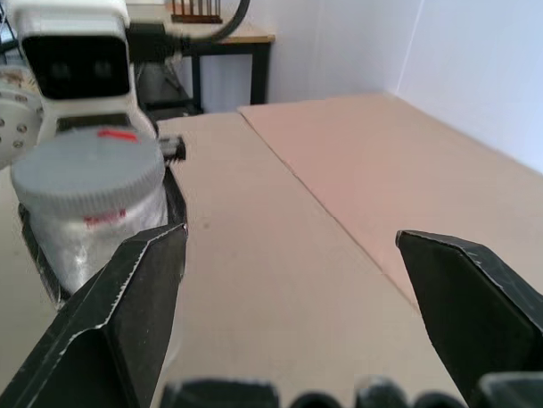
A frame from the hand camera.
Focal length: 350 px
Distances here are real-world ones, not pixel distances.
<question>How much distance lies between the spot at (2, 95) and the spot at (86, 125), point to point?</question>
<answer>Best guess: 76 mm.</answer>
<question>From this vantage point, how far off is the spot at (471, 125)?</question>
<answer>It's 686 mm away.</answer>
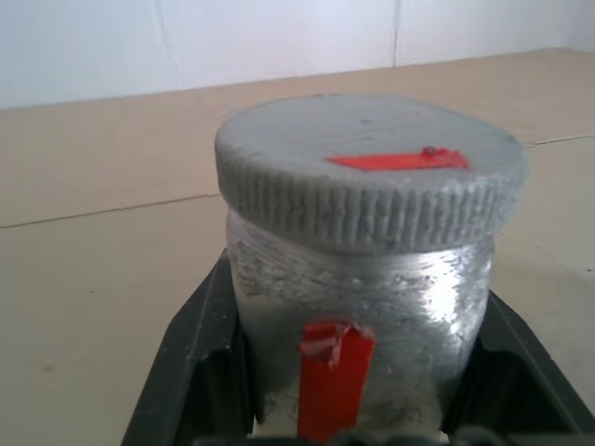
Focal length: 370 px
<question>How much distance lies between the spot at (256, 361) and the spot at (390, 133), point to point?</question>
<answer>Best guess: 46 mm.</answer>
<question>From this vantage point, how far off is the spot at (390, 133)?</question>
<answer>It's 62 mm away.</answer>
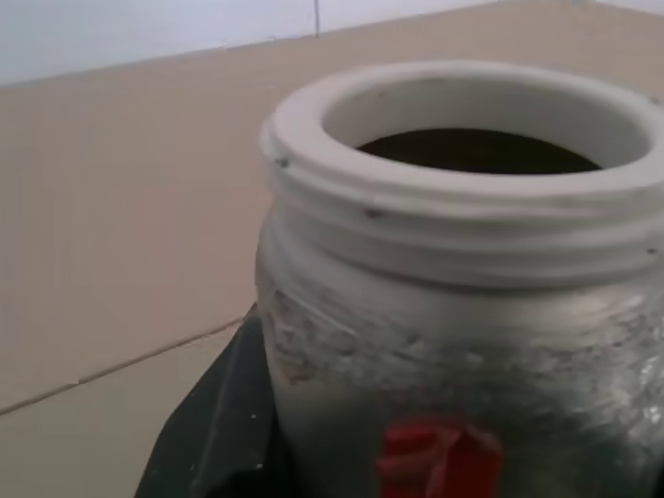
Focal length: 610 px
<question>How much distance lies between the spot at (518, 346) and the spot at (296, 26), point to point?</question>
<answer>Best guess: 623 mm.</answer>
<question>From this vantage point, how far off is the spot at (296, 26)?</question>
<answer>It's 627 mm away.</answer>
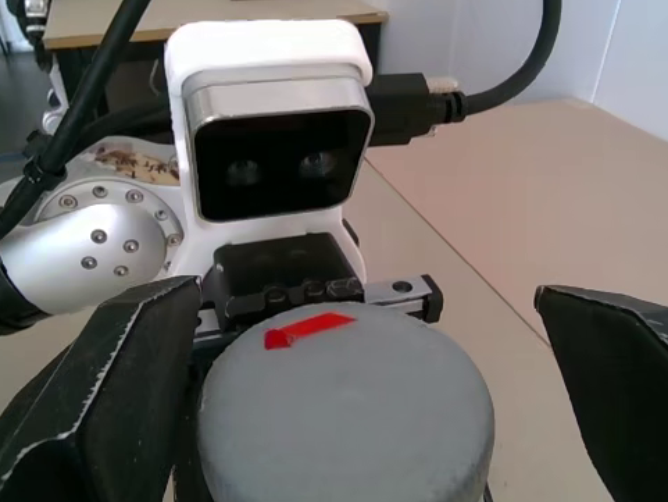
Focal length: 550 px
<question>How much distance lies between the spot at (347, 82) and the spot at (334, 438), point to point?</question>
<answer>Best guess: 81 mm.</answer>
<question>From this vantage point, how far off is the spot at (334, 438)?</question>
<answer>It's 88 mm away.</answer>
